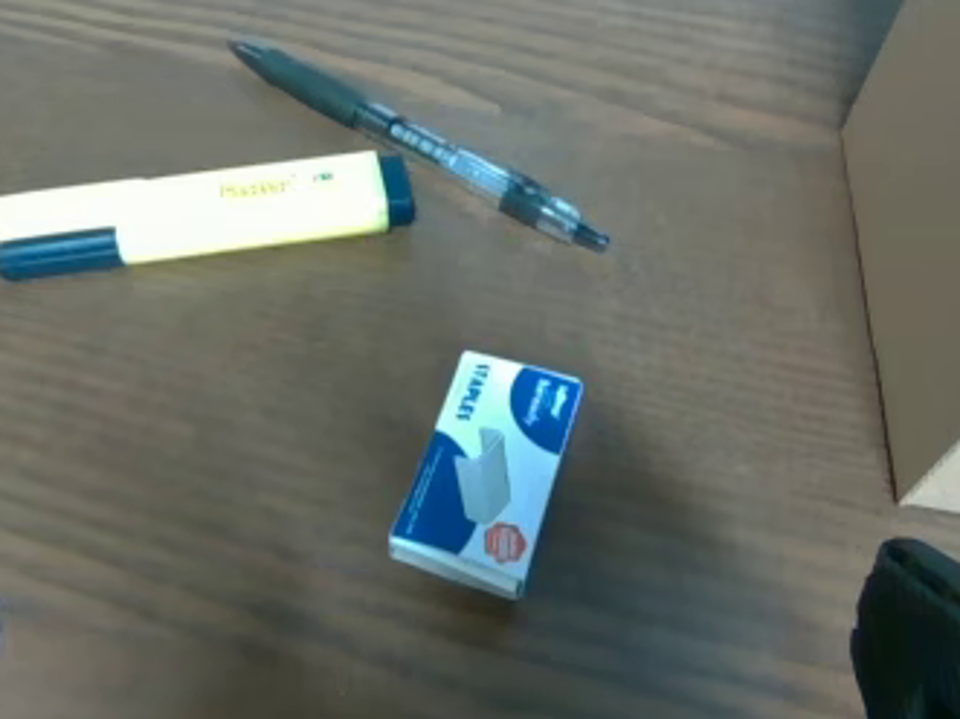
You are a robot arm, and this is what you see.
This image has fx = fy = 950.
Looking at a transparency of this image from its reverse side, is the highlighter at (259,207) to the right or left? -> Right.
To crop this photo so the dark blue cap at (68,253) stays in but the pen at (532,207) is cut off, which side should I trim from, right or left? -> Right.
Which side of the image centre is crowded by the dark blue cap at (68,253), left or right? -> Left.
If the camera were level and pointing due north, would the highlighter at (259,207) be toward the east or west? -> West.
